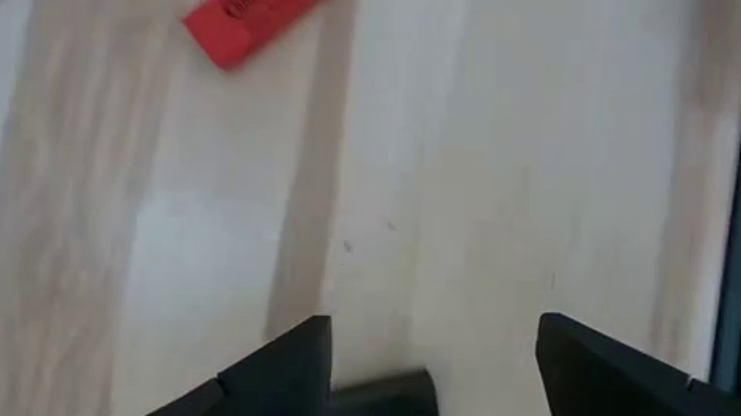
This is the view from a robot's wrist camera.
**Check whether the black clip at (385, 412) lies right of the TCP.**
No

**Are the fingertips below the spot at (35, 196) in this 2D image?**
Yes

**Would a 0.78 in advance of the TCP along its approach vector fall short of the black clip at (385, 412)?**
Yes

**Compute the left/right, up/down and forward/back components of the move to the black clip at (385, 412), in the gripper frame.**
Left by 0.5 in, down by 1.6 in and forward by 1.2 in

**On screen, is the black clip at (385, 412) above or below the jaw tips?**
Below

